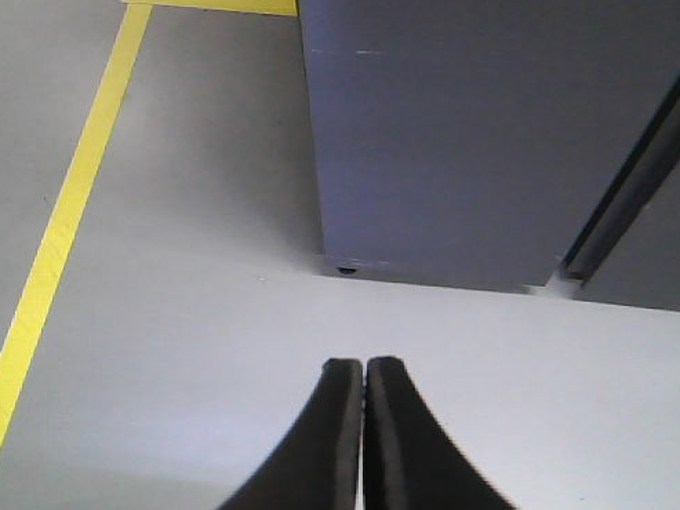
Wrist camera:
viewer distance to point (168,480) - 1033 millimeters
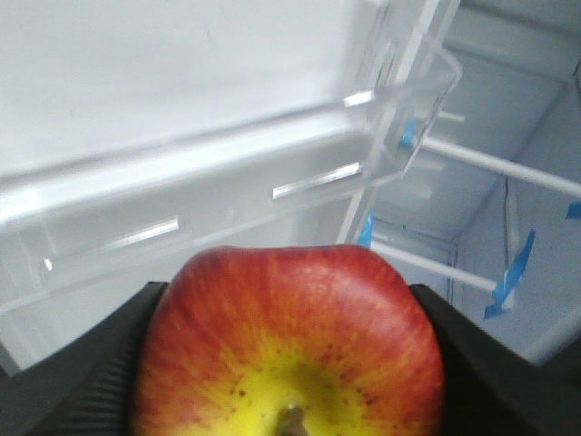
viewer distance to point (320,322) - 83 millimeters
